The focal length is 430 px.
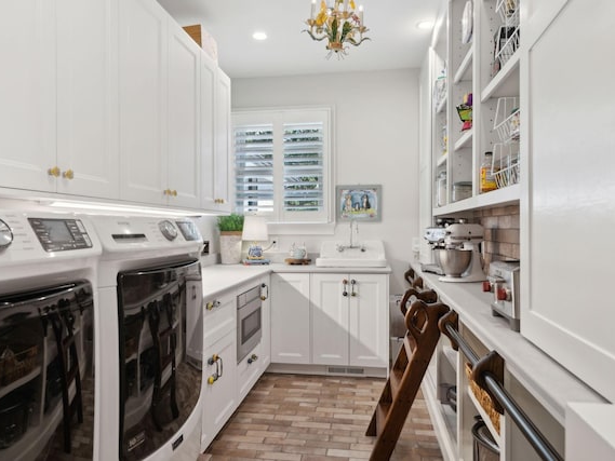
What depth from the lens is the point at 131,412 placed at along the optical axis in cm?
129

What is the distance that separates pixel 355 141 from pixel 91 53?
9.38 ft

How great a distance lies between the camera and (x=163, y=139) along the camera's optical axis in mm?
2356

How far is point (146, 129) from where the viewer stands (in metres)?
2.17

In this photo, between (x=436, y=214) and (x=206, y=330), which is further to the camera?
(x=436, y=214)

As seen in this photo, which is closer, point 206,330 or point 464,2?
point 206,330

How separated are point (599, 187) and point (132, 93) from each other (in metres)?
1.94

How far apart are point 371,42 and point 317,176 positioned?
1.30 metres

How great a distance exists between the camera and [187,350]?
1.65m

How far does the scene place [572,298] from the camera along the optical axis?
90cm

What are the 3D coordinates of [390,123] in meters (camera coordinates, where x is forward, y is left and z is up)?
(4.21, -0.80, 1.04)

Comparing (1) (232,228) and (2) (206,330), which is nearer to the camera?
(2) (206,330)

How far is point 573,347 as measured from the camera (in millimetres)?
885

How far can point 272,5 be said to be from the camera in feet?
9.76

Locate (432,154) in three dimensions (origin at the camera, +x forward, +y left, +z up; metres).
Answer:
(3.40, -0.98, 0.59)

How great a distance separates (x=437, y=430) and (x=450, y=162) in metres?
1.60

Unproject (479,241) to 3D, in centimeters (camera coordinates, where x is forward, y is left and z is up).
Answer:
(246, -97, -6)

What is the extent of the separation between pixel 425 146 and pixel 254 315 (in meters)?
2.04

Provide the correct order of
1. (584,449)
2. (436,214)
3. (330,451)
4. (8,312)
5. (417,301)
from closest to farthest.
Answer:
(584,449) < (8,312) < (417,301) < (330,451) < (436,214)

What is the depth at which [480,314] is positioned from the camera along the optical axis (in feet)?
5.04

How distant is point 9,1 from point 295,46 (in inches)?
102

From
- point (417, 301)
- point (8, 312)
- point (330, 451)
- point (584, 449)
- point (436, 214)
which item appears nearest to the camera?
point (584, 449)

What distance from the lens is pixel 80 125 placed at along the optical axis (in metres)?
1.68
